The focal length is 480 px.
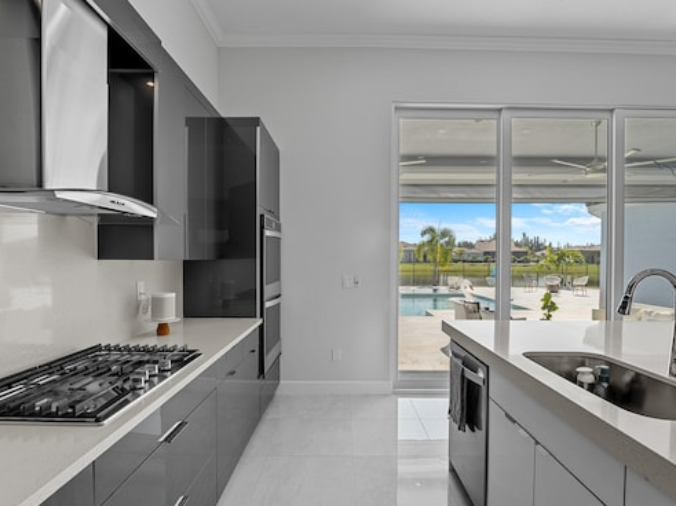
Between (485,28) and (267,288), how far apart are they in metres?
2.94

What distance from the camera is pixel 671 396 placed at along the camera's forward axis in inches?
59.6

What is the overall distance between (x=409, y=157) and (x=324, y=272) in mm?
1367

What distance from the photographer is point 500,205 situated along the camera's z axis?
455 centimetres

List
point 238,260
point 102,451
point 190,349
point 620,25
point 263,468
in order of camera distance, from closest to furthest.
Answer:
1. point 102,451
2. point 190,349
3. point 263,468
4. point 238,260
5. point 620,25

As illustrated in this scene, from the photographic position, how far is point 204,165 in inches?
119

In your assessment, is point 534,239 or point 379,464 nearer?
point 379,464

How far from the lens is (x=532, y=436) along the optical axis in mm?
1636

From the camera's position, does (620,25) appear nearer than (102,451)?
No

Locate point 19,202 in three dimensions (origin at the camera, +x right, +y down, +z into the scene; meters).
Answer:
(-1.00, -0.16, 1.51)

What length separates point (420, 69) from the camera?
4453 mm

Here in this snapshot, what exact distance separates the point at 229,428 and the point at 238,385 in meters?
0.29

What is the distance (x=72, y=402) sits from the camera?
1.39m

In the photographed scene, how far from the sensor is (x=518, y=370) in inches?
65.8

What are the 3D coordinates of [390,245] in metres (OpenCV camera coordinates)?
(0.48, -0.07, 4.45)

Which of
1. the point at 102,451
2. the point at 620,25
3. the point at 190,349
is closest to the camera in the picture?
the point at 102,451

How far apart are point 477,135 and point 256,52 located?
7.16 ft

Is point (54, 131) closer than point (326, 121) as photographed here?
Yes

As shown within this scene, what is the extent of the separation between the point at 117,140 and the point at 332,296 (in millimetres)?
2687

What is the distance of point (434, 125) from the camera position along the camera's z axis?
4.60 m

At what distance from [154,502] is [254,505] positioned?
1.03m

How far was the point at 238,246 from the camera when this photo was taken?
3489 millimetres

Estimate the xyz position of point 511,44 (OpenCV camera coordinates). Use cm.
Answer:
(158, -190, 444)
